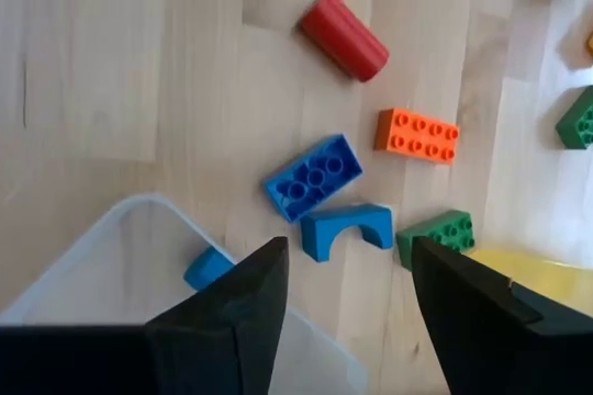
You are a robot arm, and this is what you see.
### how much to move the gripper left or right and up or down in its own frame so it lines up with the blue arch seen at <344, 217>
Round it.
To line the gripper up with the blue arch seen at <344, 217> in its own frame, it should move 1 cm right and 4 cm down.

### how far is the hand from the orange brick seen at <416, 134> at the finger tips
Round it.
The fingertips are 19 cm from the orange brick seen at <416, 134>.

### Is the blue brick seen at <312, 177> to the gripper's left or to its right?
Left, I think.

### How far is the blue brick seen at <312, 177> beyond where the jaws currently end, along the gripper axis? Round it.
The blue brick seen at <312, 177>: 14 cm.

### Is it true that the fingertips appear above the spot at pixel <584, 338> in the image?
Yes.

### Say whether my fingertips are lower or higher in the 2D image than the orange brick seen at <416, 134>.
The fingertips are lower in the 2D image.

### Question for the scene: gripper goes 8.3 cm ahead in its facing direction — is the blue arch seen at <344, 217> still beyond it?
Yes

